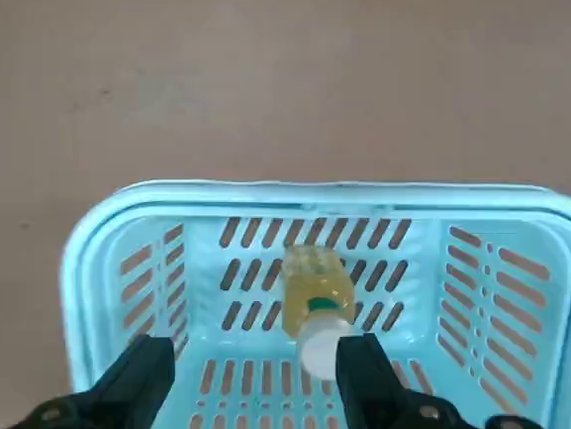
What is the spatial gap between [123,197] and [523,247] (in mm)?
267

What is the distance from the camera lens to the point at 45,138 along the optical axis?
1.215 feet

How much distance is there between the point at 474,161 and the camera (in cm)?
38.6

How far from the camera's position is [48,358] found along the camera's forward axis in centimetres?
41.7

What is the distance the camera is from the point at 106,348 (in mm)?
234

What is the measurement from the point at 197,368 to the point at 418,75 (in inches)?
14.12

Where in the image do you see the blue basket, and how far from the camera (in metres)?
(358, 191), 0.208 metres

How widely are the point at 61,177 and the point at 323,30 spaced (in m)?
0.292

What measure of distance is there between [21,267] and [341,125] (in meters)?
0.362

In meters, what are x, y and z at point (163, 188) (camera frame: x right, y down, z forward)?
(-0.066, -0.014, 0.206)

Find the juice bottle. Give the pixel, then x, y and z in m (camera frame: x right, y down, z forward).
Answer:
[311,281], at (0.020, 0.054, 0.304)

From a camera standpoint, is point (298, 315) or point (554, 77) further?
point (554, 77)

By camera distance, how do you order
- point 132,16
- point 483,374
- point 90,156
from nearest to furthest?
point 483,374 → point 132,16 → point 90,156

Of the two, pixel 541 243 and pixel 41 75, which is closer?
pixel 541 243

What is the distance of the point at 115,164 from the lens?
377mm

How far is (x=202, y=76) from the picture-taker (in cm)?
36.3

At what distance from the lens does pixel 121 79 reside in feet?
1.187

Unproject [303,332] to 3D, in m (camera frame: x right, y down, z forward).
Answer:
(0.012, 0.079, 0.255)

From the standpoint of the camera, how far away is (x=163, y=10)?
0.351 metres
